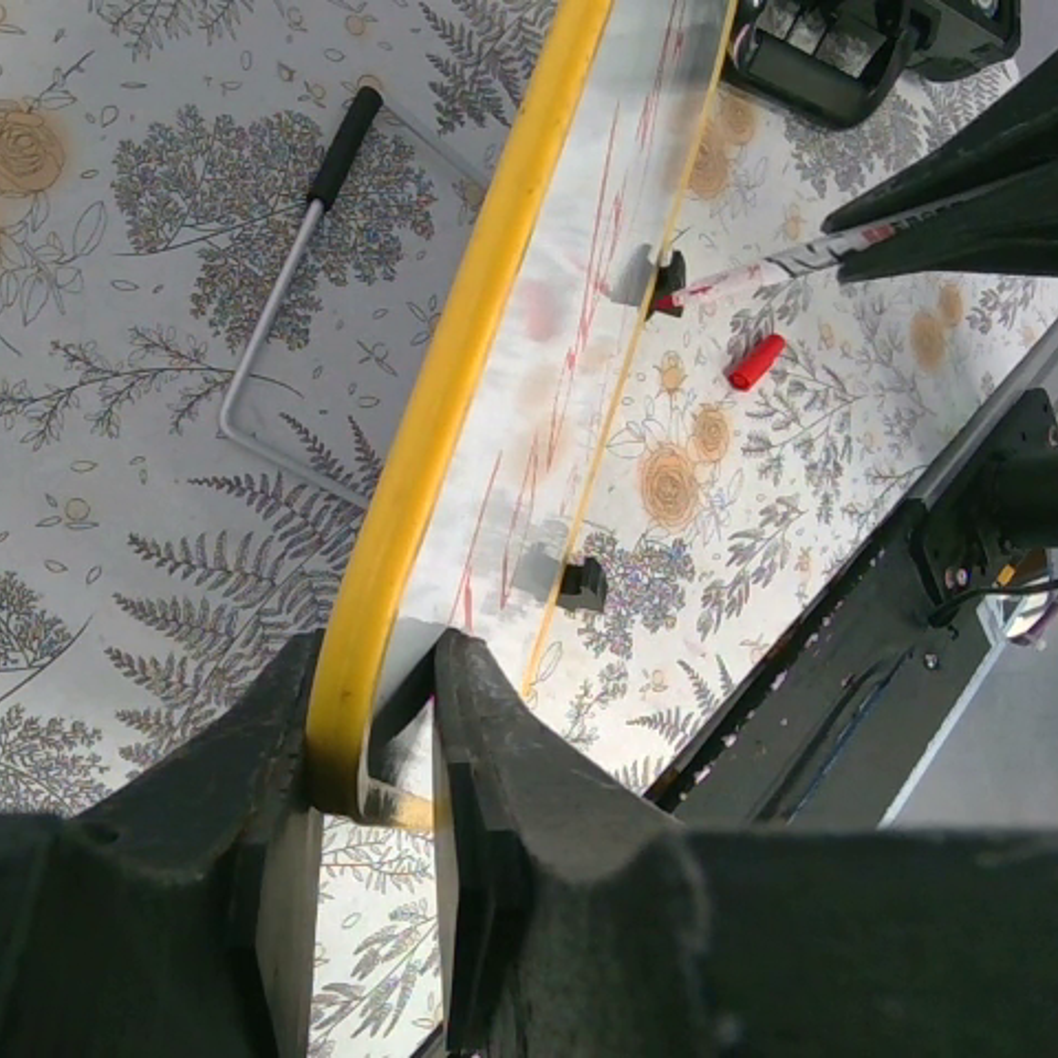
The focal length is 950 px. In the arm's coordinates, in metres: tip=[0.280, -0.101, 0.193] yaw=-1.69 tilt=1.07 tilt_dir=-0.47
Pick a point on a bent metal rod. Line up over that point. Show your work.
Bent metal rod: at (292, 265)
Spot straight below the gripper: (95, 642)
Gap right in the image ≈ 0.064 m
Gap up in the image ≈ 0.136 m
Image right, in the arm's axes = (cos(yaw), sin(yaw)) = (cos(-1.69), sin(-1.69)) = (-0.119, -0.993)
Image up, in the arm's axes = (-sin(yaw), cos(yaw)) = (0.993, -0.119)
Move = gap right × image right + gap up × image up = 0.064 × (-0.119, -0.993) + 0.136 × (0.993, -0.119) = (0.127, -0.080) m
Goal = tip + move = (0.280, -0.101) + (0.127, -0.080) = (0.407, -0.181) m
Distance to move = √(0.127² + (-0.080)²) = 0.150 m
Lined up already (within 0.02 m)? 0.150 ≥ 0.02, so no
